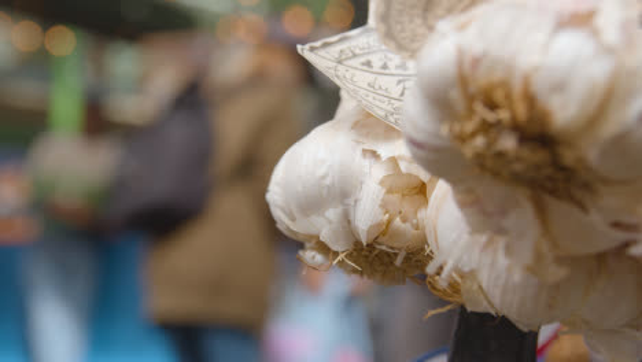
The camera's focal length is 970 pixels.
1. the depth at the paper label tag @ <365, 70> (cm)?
Around 31.5 cm.
